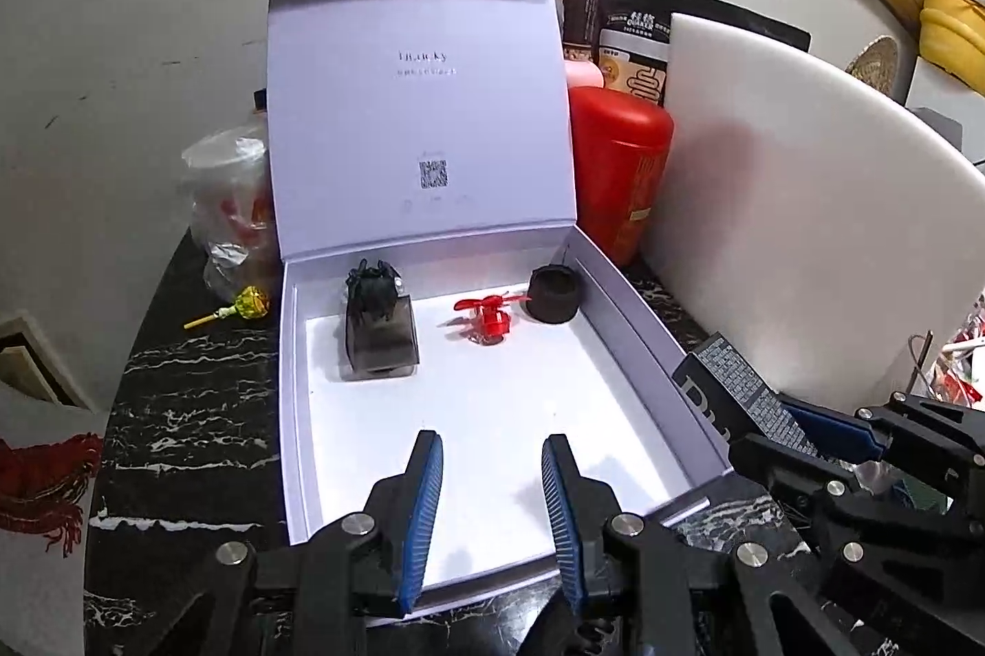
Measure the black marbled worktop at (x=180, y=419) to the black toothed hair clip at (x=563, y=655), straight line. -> About 272 millimetres.
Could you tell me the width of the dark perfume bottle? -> About 43 millimetres.
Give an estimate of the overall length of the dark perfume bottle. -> About 70 millimetres.
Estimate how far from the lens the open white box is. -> About 256 millimetres.
